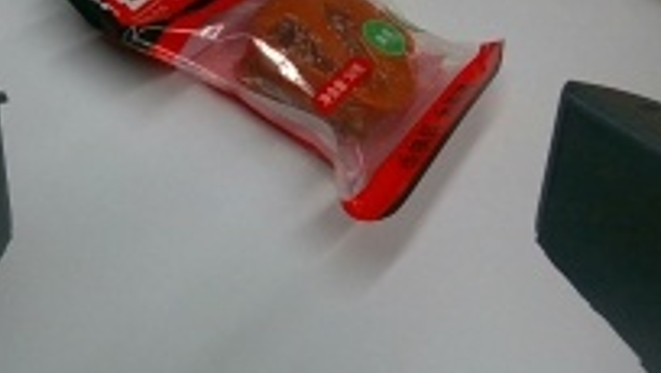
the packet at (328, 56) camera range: 23.2 centimetres.
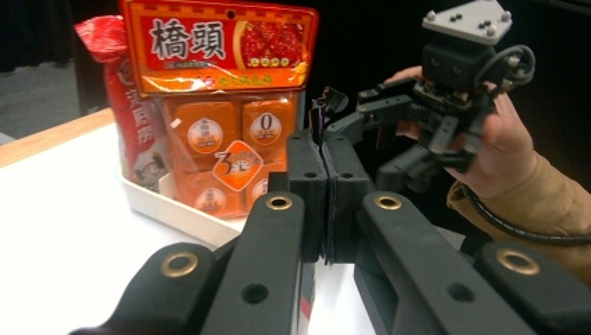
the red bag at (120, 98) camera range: 27.9 centimetres.
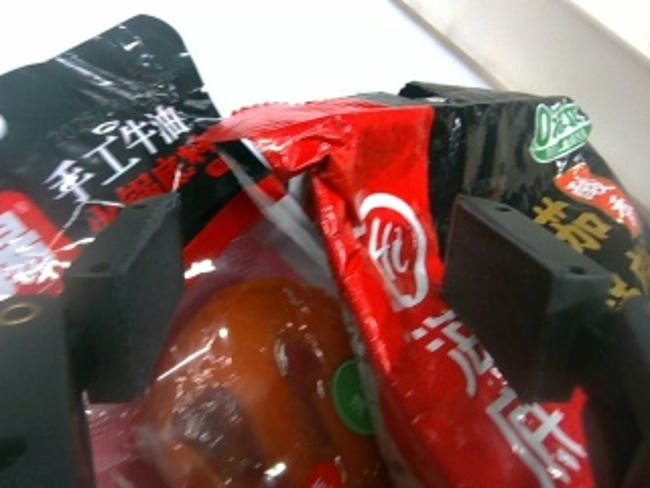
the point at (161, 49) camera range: 13.0 centimetres.
